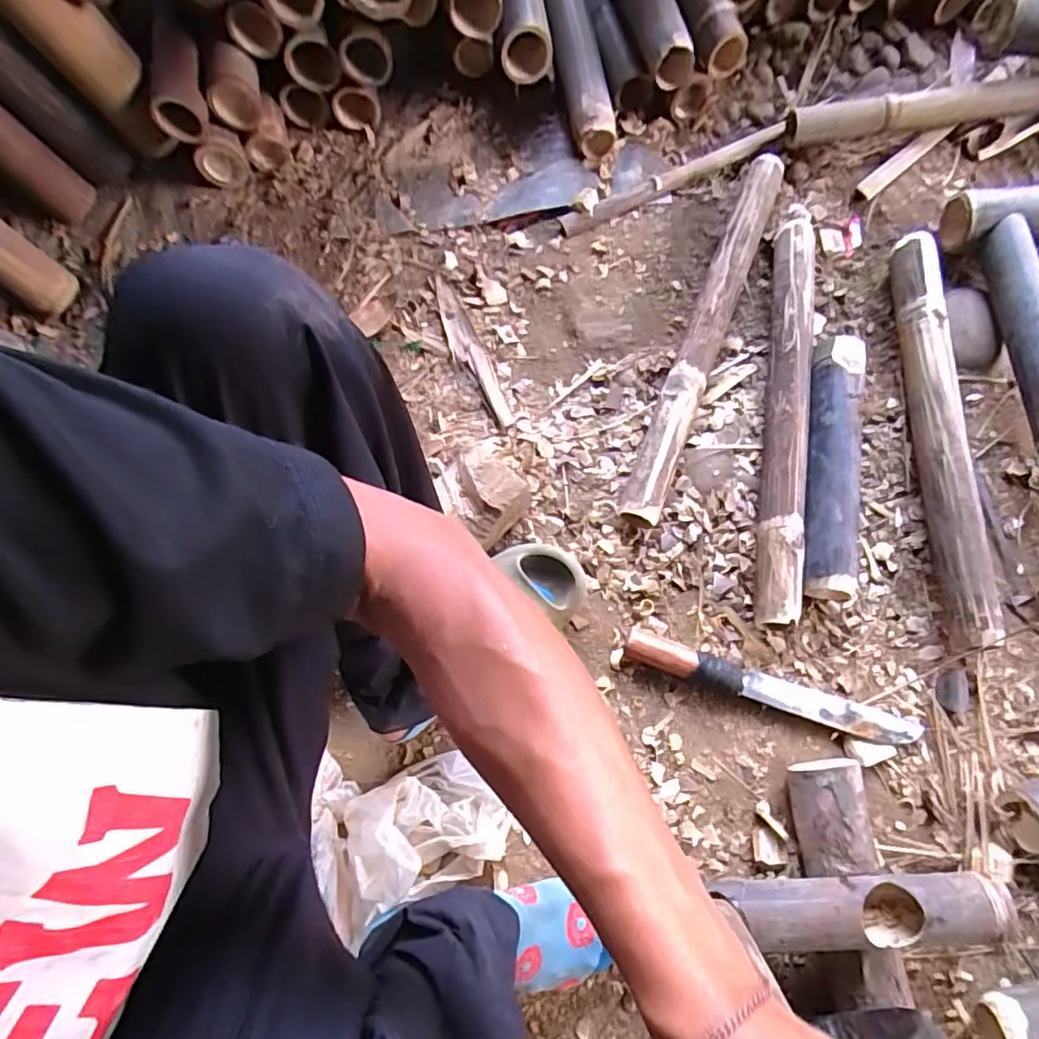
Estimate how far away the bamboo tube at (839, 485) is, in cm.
70.8
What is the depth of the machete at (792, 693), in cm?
66.2
